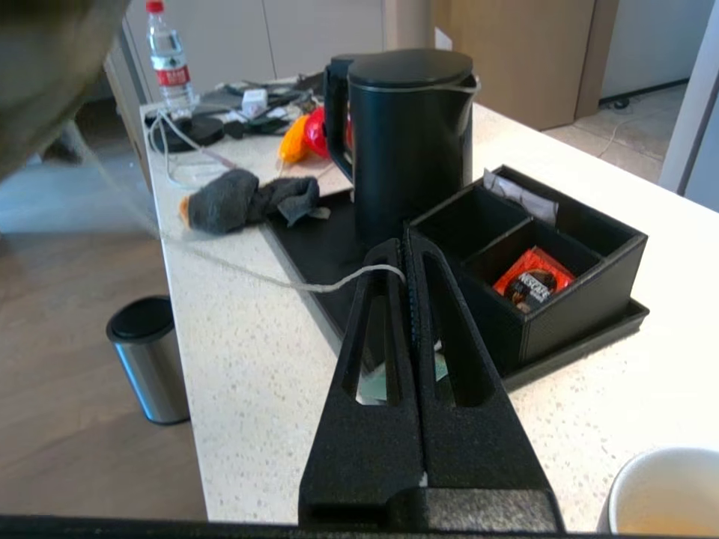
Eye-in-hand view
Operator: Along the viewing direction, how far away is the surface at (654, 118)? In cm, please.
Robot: approx. 274.4 cm
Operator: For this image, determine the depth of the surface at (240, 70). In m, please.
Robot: approx. 1.978 m
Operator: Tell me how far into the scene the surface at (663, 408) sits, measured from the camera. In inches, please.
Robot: approx. 13.6 in
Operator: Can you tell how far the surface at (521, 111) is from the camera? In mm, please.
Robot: approx. 2763 mm
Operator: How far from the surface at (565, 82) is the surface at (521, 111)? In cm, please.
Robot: approx. 30.0 cm
